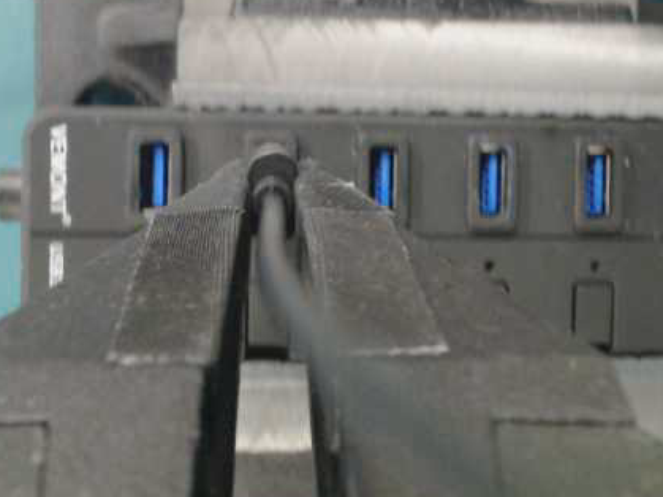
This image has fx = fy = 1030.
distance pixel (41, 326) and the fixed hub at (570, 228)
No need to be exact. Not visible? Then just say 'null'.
118 mm
